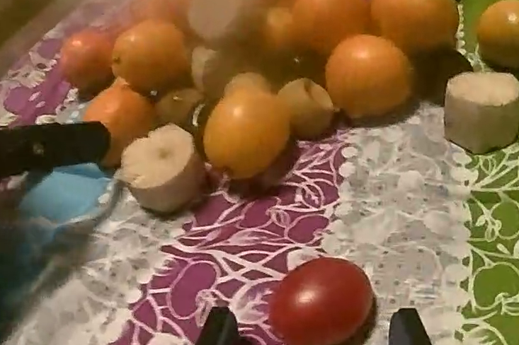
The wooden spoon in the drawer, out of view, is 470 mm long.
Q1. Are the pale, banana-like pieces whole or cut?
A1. They are cut into short chunks.

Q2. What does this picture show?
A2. Small round red and orange fruits and pale cut chunks lie on a colourful patterned cloth, with dark gripper tips at the bottom edge.

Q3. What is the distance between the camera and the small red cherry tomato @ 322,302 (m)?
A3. Around 0.11m

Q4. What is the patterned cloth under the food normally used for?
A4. Covering a table.

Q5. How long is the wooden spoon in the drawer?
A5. The wooden spoon is 470 mm long.

